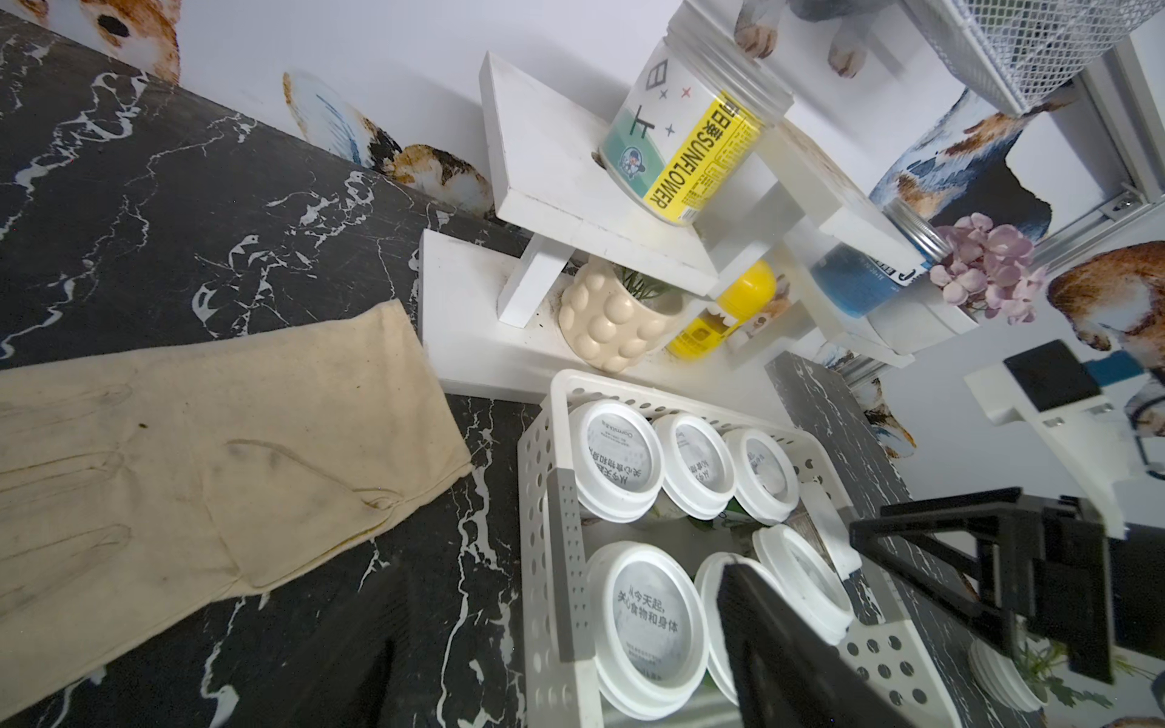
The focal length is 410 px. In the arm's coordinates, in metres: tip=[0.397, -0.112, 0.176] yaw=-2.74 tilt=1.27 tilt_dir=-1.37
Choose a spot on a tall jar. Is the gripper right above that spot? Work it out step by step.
Tall jar: pixel (686, 125)
Where the gripper would land: (400, 674)
Error right in the picture ≈ 0.048 m
Error up in the picture ≈ 0.215 m
Picture right, in the arm's axes = (cos(yaw), sin(yaw)) = (cos(-2.74), sin(-2.74)) = (-0.920, -0.391)
Picture up, in the arm's axes = (-sin(yaw), cos(yaw)) = (0.391, -0.920)
Move = error right · picture right + error up · picture up = 0.048 · (-0.920, -0.391) + 0.215 · (0.391, -0.920) = (0.040, -0.217) m
Target = tip + move = (0.397, -0.112) + (0.040, -0.217) = (0.437, -0.329) m
Length of the move = √(0.040² + (-0.217)²) = 0.221 m
Lined up (within 0.02 m)? 0.221 ≥ 0.02, so no
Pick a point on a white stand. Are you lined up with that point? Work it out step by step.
White stand: pixel (550, 156)
Where the gripper would land: (400, 674)
Error right in the picture ≈ -0.012 m (measured in the arm's xy plane; from this camera angle, the point appears right of the landing spot)
Error up in the picture ≈ 0.206 m
Picture right, in the arm's axes = (cos(yaw), sin(yaw)) = (cos(-2.74), sin(-2.74)) = (-0.920, -0.391)
Picture up, in the arm's axes = (-sin(yaw), cos(yaw)) = (0.391, -0.920)
Move = error right · picture right + error up · picture up = -0.012 · (-0.920, -0.391) + 0.206 · (0.391, -0.920) = (0.092, -0.185) m
Target = tip + move = (0.397, -0.112) + (0.092, -0.185) = (0.489, -0.297) m
Length of the move = √(0.092² + (-0.185)²) = 0.207 m
Lined up (within 0.02 m)? 0.207 ≥ 0.02, so no
